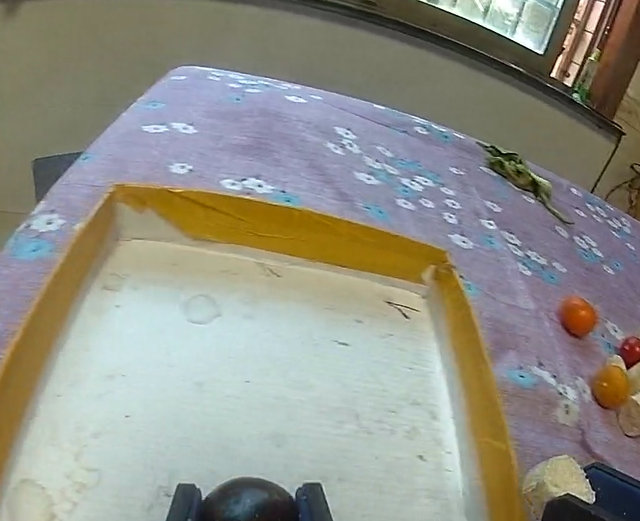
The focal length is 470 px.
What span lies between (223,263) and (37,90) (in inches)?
51.49

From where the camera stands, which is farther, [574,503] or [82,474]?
[82,474]

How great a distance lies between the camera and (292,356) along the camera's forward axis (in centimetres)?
25.5

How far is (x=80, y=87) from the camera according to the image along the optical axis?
121.3 centimetres

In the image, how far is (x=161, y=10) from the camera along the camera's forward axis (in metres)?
1.115

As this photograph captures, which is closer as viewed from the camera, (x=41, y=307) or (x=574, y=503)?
(x=574, y=503)

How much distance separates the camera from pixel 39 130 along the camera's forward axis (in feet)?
4.171

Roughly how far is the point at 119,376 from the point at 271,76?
1.202 meters

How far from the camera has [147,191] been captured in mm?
282

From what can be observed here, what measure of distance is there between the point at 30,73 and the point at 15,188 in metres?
0.448

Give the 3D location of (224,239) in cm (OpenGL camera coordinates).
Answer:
(-6.3, 1.5, -30.6)

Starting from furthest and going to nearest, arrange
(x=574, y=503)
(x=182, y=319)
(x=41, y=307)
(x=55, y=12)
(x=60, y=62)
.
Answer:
(x=60, y=62) → (x=55, y=12) → (x=182, y=319) → (x=41, y=307) → (x=574, y=503)

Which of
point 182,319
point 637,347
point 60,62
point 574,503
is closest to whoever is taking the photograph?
point 574,503

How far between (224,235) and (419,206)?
0.228 meters

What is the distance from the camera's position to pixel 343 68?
1.256m

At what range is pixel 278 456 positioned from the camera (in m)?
0.203

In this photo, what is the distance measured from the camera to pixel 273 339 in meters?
0.261

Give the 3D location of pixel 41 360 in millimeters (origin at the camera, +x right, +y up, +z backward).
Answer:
(-132, -42, -189)

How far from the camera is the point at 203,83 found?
0.587 metres

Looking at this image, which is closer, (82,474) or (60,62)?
(82,474)

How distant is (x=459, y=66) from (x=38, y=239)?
4.206 feet

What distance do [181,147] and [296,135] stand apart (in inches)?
5.14

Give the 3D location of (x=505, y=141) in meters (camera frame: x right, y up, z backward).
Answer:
(0.593, 0.404, -1.380)
